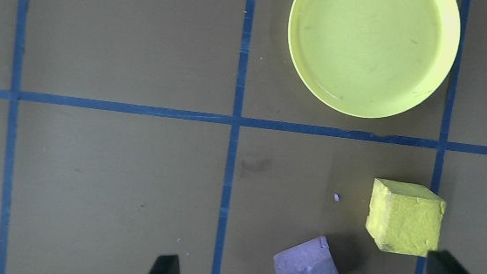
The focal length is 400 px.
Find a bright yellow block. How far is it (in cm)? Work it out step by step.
Location: (406, 212)
Edge pixels: (369, 211), (440, 225)
Size in the image = √((440 - 369)² + (225 - 211)²) = 72 px
Actual size ≈ 7.7 cm
Depth = focal length · actual size / size in the image = 400 · 7.7 / 72 = 42.8 cm
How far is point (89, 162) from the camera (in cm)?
45.2
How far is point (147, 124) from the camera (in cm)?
45.0
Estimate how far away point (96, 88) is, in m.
0.444
